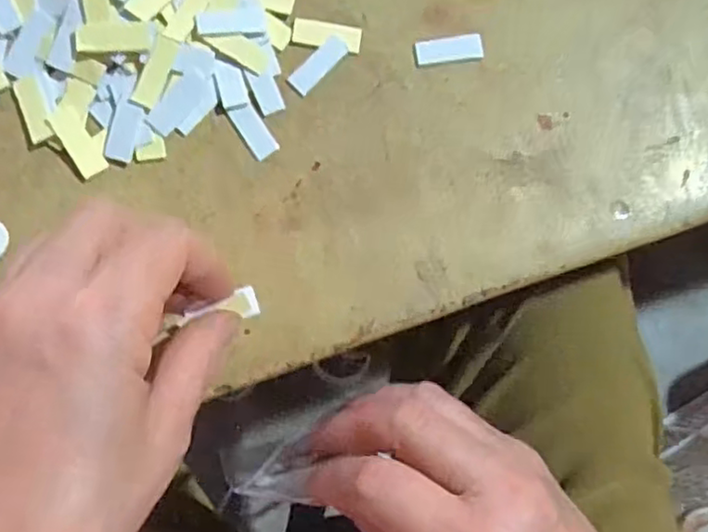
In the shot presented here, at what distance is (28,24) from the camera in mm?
261

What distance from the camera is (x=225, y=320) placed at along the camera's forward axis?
0.774 feet

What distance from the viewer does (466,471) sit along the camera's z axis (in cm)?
22.6

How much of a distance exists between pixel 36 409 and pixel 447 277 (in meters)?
0.160

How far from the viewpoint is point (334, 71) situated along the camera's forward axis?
27.4 cm

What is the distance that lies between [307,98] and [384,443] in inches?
5.59

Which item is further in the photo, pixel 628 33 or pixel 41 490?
pixel 628 33

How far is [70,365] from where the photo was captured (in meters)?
0.174

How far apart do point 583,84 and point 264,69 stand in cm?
13.5

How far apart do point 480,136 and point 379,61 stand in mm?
53

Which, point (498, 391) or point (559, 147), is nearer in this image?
point (559, 147)

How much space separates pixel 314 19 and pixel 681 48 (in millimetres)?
158

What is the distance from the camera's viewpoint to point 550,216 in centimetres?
27.3

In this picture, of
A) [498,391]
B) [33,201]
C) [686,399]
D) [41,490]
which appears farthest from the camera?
[686,399]

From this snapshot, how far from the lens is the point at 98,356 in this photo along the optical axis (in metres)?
0.176

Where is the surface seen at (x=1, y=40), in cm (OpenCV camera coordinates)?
(-14.3, -9.1, 26.0)

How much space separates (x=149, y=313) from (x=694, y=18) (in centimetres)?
26.2

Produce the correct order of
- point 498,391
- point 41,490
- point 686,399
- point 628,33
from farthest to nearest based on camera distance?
1. point 686,399
2. point 498,391
3. point 628,33
4. point 41,490

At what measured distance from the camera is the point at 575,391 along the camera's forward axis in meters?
0.391

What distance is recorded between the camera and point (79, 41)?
0.252 meters

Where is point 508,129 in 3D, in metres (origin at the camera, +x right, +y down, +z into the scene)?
(0.064, -0.057, 0.277)

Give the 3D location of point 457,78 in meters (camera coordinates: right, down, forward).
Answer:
(0.044, -0.079, 0.278)
